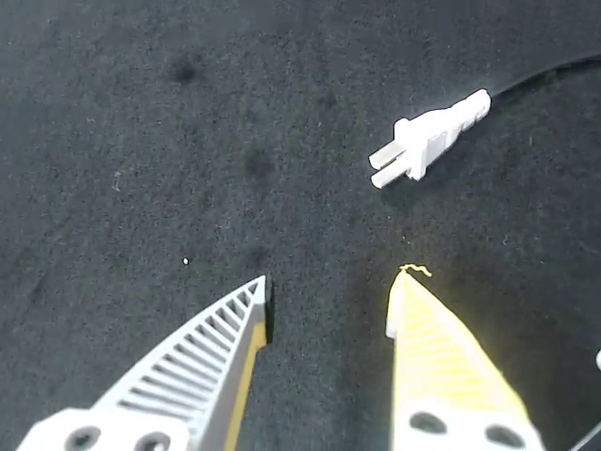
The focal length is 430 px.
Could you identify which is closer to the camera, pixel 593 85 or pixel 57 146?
pixel 593 85

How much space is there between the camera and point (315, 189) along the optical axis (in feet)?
0.577

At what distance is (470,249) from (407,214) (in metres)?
0.026

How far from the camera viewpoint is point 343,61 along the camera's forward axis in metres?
0.190

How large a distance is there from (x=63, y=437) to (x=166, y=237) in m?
0.120

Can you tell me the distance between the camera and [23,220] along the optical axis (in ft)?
0.668

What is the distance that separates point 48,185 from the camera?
0.678 ft

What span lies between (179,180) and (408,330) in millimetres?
125

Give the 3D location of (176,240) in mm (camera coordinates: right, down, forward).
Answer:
(-49, 9, 184)

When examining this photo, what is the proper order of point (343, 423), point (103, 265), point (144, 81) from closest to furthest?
1. point (343, 423)
2. point (103, 265)
3. point (144, 81)

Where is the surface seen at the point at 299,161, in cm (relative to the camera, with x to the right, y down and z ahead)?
(0.4, -2.5, 18.1)

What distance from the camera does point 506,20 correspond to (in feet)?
0.584

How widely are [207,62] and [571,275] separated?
6.94 inches

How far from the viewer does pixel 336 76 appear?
189 mm

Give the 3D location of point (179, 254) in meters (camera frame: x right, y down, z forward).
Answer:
(-0.047, 0.014, 0.181)

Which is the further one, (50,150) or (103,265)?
(50,150)

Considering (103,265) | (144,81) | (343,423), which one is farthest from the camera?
(144,81)

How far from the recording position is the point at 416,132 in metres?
0.153

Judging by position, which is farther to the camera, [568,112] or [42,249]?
[42,249]

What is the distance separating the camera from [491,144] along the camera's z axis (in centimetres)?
16.5

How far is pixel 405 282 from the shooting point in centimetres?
12.6

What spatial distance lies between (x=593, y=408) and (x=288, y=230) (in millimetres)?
118
